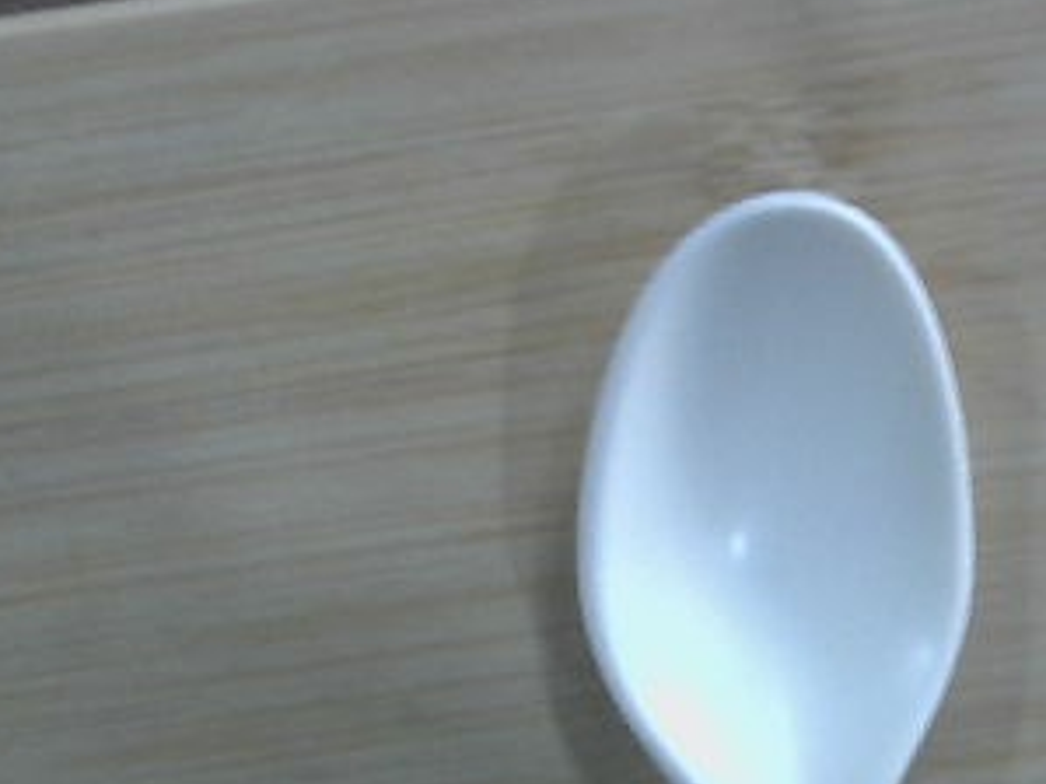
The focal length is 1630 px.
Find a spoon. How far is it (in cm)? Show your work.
Position in the image: (774, 519)
Opposite edges: (603, 670), (949, 670)
Size in the image = 949 − 603 = 346 px
True size ≈ 3.4 cm
Distance = focal length × true size ÷ size in the image = 1630 × 3.4 ÷ 346 = 16.0 cm
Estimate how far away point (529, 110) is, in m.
0.180
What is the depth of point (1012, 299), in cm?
17.9
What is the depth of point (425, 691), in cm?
18.6
